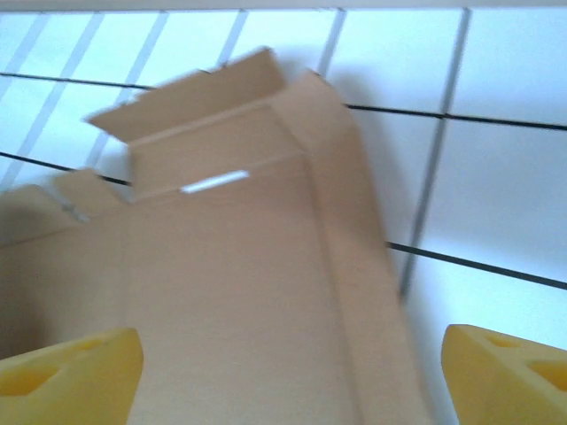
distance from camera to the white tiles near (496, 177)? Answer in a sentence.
The white tiles near (496, 177) lie at roughly 22.1 centimeters from the camera.
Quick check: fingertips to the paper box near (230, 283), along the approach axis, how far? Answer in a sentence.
The paper box near (230, 283) lies ahead of the gripper tips, along the gripper axis, by 13.4 centimeters.
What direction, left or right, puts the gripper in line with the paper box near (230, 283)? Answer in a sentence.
With the gripper as reference, the paper box near (230, 283) sits to the left.
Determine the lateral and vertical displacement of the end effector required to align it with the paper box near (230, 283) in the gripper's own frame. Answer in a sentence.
Aligning the claw with the paper box near (230, 283) in the gripper frame takes 4.0 centimeters left and 8.2 centimeters down.
